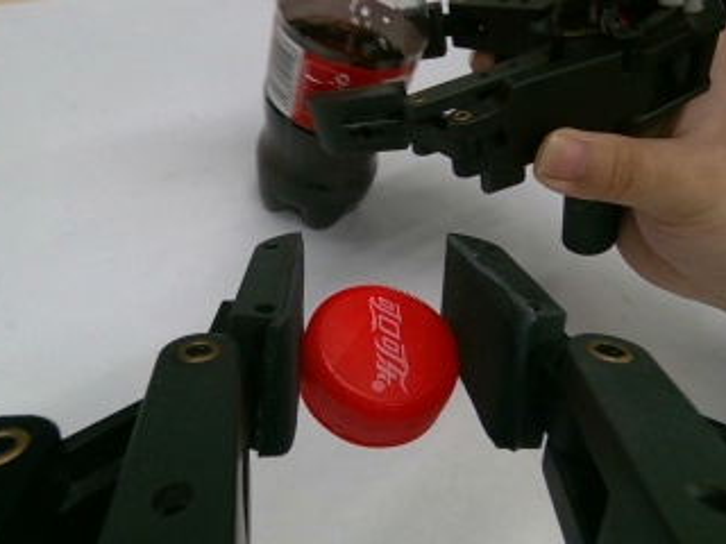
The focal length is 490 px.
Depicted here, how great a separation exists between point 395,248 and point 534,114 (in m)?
0.119

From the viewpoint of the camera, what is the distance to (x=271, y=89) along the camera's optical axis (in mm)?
205

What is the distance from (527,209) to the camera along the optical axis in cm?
31.7

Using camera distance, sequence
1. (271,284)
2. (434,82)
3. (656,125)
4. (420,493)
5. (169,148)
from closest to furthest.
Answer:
(271,284) < (656,125) < (420,493) < (169,148) < (434,82)

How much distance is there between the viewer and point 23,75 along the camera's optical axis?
10.43 inches

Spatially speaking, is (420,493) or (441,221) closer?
(420,493)

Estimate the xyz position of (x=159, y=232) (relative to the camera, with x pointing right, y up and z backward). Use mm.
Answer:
(-98, 19, -232)

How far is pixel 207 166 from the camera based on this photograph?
264mm

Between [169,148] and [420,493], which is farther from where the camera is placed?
[169,148]

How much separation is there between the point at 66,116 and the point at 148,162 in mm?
53

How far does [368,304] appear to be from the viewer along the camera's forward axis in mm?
96

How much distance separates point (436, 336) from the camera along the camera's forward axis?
0.095m

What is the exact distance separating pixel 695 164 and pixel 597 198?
1.29 inches

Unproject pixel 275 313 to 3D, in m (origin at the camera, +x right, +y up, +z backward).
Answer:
(-0.014, -0.007, -0.080)

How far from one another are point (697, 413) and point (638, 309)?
26.0 centimetres

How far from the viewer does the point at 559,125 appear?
0.545ft

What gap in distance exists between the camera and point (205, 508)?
0.156 ft

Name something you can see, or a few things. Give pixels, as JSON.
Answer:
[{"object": "small cola bottle", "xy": [321, 159]}]
